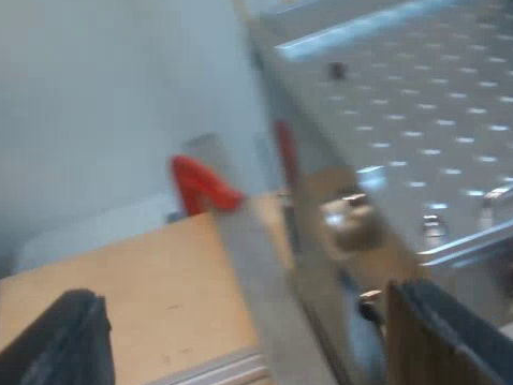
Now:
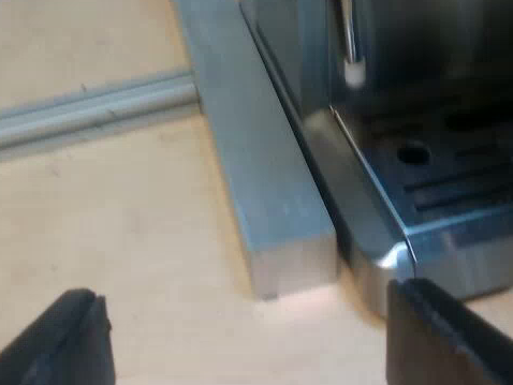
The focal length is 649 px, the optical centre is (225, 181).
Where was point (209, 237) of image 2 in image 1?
out of view
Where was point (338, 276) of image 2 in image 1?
out of view
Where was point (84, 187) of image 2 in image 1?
out of view
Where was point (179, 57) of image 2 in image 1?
[243, 322]
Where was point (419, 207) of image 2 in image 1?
out of view
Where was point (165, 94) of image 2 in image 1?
[240, 374]
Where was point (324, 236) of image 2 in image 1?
out of view
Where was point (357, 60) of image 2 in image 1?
hidden
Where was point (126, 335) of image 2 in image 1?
out of view
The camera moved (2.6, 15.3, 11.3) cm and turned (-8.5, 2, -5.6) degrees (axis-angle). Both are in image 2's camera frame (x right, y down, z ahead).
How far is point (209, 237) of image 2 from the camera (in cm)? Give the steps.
Same point in image 1: out of view, so can't triangulate
Depth by eye ≈ 42.9 cm
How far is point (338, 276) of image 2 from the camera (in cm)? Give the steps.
Same point in image 1: out of view, so can't triangulate
Depth by eye ≈ 39.2 cm
